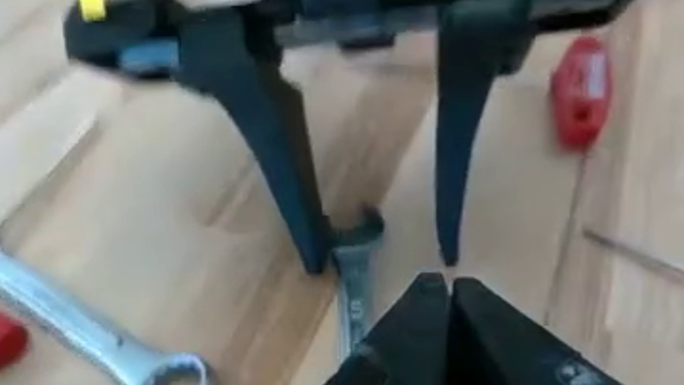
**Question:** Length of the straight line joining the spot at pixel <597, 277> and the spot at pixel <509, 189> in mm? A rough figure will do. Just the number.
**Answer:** 49

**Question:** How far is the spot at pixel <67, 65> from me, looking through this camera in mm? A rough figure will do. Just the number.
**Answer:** 319

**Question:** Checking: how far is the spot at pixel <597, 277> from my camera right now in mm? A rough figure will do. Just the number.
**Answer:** 206

